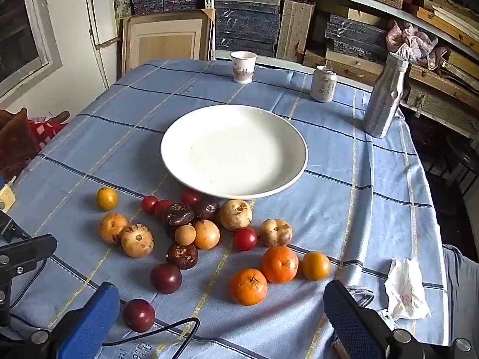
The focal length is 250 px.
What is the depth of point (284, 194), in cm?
40.6
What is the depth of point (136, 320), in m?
0.256
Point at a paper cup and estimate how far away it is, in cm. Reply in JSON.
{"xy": [243, 60], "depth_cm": 59.3}
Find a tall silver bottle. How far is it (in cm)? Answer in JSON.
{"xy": [389, 86], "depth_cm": 41.6}
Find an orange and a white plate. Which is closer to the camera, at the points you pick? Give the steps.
Orange: at (247, 287), depth ≈ 27.7 cm
White plate: at (229, 151), depth ≈ 45.7 cm
Comparison: 27.7 < 45.7
Closer: orange
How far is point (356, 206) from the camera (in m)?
0.389
